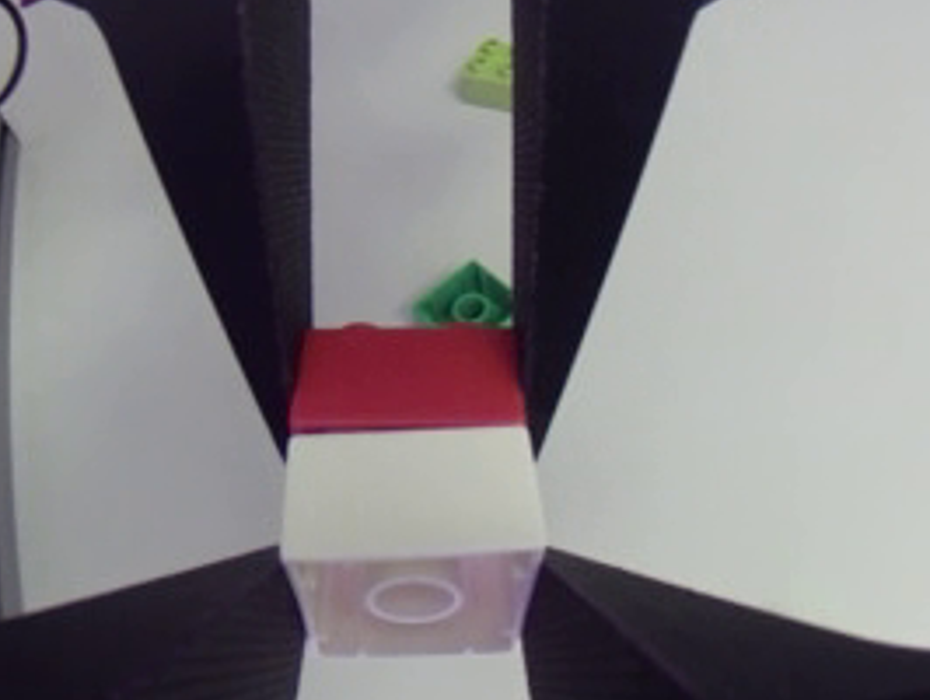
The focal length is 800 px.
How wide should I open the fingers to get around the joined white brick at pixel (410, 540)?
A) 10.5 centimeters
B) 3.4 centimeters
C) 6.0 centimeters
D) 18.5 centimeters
B
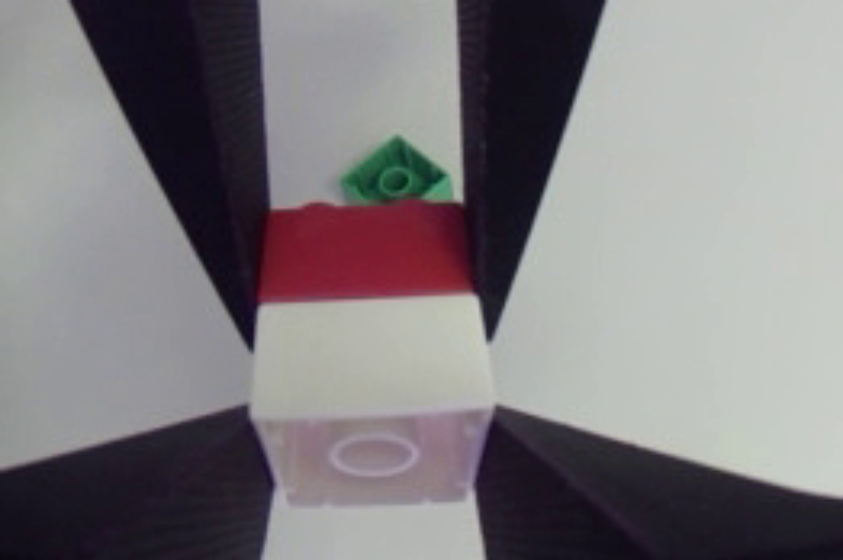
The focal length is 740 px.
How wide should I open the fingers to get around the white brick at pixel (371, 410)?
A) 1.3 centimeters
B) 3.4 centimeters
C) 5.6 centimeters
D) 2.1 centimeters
B
